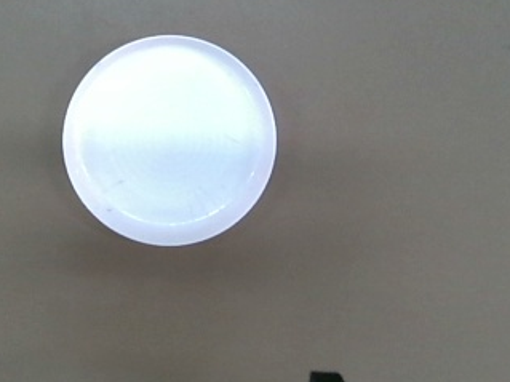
Would a 10 in slot accommodate the white plate at (x=170, y=139) widthwise? Return a boolean. True
Checking: how far is the white plate at (x=170, y=139) from my camera right now, in inches? Reply in plain English. Looks like 21.4 in.
